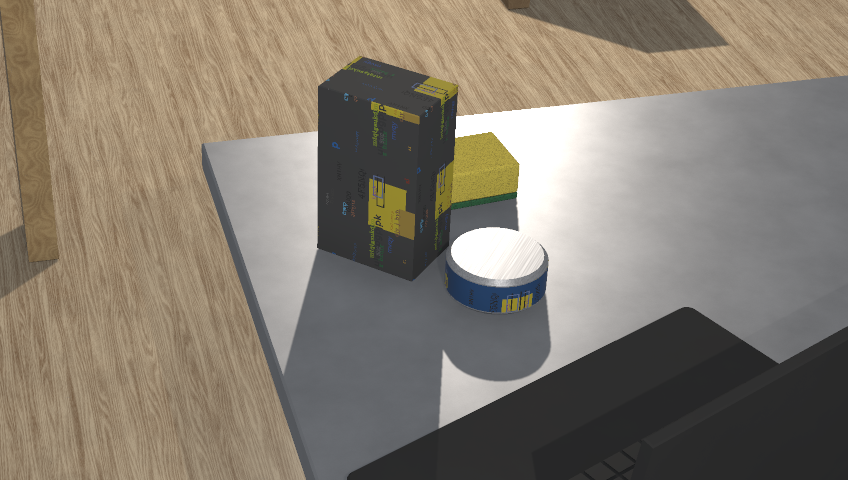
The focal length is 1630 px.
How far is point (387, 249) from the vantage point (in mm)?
1360

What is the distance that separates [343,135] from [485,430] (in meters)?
0.284

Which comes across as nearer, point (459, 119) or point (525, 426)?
point (525, 426)

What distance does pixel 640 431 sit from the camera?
1.196 meters

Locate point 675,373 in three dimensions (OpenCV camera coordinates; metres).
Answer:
(0.194, 0.103, 1.256)

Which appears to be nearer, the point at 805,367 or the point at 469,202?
the point at 805,367

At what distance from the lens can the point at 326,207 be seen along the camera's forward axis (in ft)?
4.502

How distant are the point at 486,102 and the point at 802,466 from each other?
2322mm

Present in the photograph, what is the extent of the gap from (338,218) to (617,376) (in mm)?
280

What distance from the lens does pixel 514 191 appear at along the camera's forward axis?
1.476 metres

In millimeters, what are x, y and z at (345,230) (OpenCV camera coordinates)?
(-66, -8, 1374)

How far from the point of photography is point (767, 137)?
159.5cm

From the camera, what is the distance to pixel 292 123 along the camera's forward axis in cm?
319.4

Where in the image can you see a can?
(496, 271)

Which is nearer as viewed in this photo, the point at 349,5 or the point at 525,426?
the point at 525,426

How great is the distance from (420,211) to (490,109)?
1959mm

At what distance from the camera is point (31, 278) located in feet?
8.931

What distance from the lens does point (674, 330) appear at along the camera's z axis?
1.302 metres
